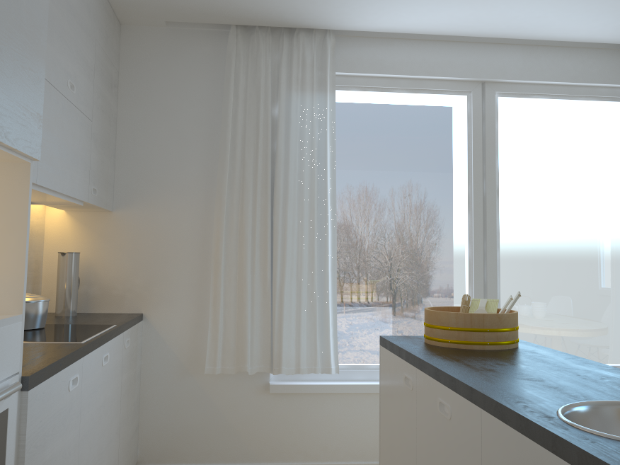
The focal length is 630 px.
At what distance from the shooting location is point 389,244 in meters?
4.00

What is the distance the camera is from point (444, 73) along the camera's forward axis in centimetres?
399

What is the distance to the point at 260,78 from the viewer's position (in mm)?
3786

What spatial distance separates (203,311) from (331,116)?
1428 millimetres

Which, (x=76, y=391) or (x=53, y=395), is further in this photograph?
(x=76, y=391)

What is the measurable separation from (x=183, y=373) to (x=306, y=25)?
2215 mm

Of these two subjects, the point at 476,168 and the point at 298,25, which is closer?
the point at 298,25

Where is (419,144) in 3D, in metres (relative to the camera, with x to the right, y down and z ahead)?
(0.71, -0.57, 4.05)

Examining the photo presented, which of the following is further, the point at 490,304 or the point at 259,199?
the point at 259,199

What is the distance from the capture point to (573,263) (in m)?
4.13

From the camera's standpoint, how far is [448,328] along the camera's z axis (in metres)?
2.48

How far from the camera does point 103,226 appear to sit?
12.2 feet

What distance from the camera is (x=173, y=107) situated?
3.79m

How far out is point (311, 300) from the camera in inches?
147

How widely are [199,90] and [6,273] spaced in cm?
232

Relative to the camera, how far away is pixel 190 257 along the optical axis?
12.4 ft

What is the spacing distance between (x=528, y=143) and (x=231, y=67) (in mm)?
1996

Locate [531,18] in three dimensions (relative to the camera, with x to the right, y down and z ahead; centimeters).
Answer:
(129, -125, 362)

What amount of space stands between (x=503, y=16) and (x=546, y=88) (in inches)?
29.5

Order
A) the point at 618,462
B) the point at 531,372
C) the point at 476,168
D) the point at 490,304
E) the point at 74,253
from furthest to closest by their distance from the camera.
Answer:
the point at 476,168 > the point at 74,253 > the point at 490,304 > the point at 531,372 > the point at 618,462

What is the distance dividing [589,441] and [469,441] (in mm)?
548

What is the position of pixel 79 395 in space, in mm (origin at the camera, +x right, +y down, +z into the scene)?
(-841, 593, 2302)

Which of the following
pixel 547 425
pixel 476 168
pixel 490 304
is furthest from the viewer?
pixel 476 168
